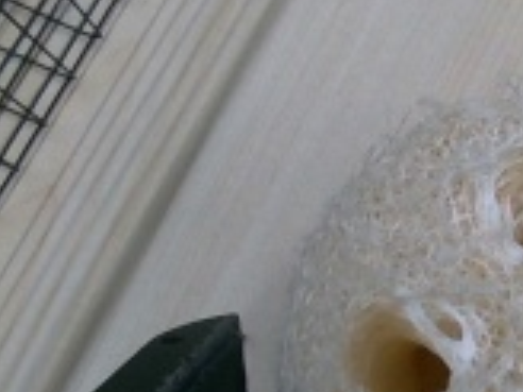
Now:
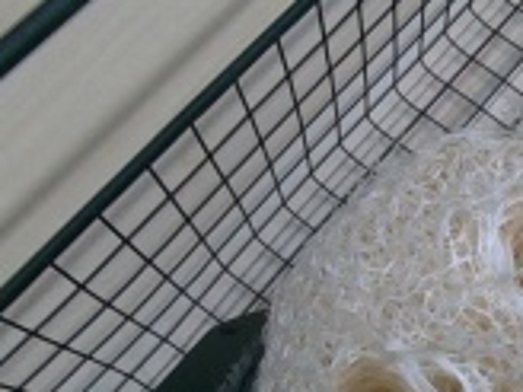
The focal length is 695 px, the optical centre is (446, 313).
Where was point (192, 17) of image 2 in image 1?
out of view
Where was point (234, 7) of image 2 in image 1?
out of view
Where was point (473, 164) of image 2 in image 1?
moved
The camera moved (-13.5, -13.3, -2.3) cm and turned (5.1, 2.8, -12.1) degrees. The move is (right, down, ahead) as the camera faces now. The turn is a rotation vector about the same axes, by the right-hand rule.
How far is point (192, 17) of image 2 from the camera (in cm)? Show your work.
Match in image 1: out of view, so can't triangulate
Depth ~ 22.4 cm
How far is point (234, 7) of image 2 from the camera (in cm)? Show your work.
Match in image 1: out of view, so can't triangulate
Depth ~ 22.7 cm
